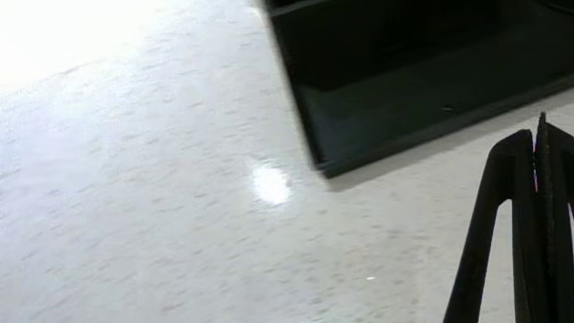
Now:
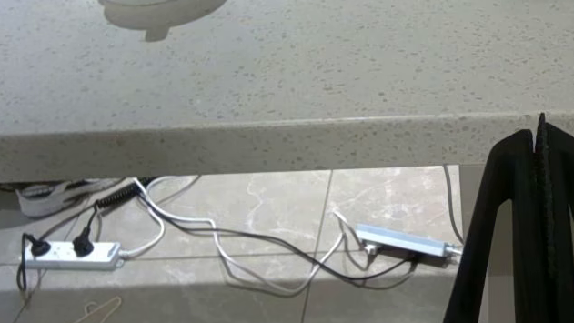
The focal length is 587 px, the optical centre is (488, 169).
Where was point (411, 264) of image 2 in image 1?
hidden
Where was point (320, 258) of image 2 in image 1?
hidden
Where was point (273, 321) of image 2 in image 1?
out of view
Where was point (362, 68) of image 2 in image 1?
out of view
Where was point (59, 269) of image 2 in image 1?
out of view
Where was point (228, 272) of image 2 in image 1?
out of view
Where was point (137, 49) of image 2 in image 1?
out of view
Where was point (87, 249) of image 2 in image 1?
out of view
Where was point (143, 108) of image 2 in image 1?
out of view
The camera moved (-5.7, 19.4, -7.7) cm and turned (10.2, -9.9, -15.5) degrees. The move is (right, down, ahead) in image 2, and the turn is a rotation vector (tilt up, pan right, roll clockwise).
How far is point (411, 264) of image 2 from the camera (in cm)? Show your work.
Same point in image 1: hidden, so can't triangulate
Estimated depth ≈ 135.2 cm
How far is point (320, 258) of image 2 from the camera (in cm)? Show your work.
Same point in image 1: hidden, so can't triangulate
Estimated depth ≈ 136.4 cm
